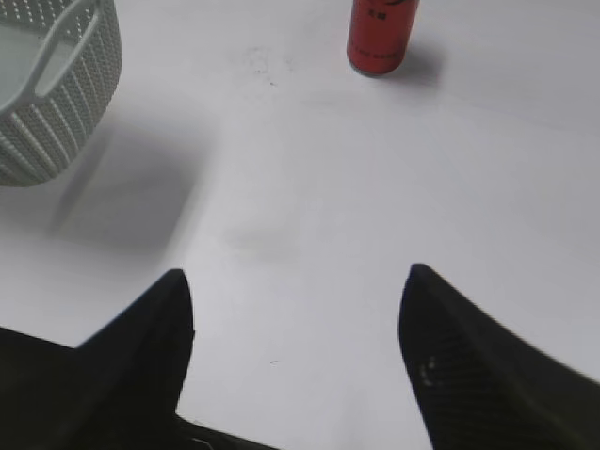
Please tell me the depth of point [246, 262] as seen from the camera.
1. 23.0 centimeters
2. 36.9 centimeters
2. 36.9 centimeters
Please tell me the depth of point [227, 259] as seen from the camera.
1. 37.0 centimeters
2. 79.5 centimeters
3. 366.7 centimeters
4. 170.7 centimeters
1. 37.0 centimeters
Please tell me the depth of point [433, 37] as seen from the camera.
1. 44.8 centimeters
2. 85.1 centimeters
1. 44.8 centimeters
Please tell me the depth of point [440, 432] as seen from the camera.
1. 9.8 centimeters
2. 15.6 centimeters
1. 9.8 centimeters
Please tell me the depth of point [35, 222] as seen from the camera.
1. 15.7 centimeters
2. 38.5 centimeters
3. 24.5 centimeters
2. 38.5 centimeters
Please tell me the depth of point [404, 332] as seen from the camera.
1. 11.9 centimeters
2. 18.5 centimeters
1. 11.9 centimeters
